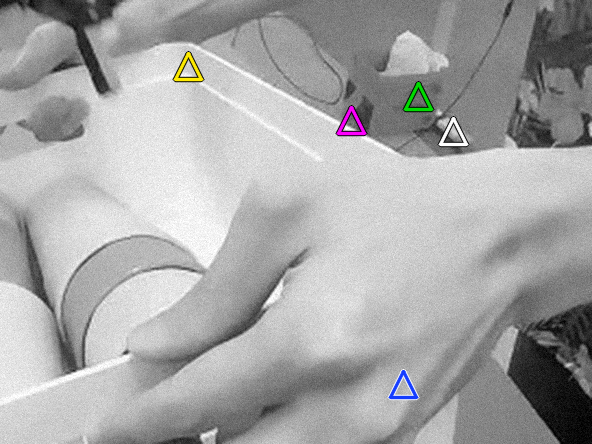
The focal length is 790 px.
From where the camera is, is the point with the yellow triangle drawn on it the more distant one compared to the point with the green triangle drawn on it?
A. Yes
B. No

B

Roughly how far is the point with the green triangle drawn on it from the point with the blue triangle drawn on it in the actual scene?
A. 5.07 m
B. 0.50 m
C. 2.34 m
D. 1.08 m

C

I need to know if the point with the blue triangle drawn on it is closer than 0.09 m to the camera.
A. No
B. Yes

A

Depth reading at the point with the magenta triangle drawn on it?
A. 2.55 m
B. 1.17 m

A

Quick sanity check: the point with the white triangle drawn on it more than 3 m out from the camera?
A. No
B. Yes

A

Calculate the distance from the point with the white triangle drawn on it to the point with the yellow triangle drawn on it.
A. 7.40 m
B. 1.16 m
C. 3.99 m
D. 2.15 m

D

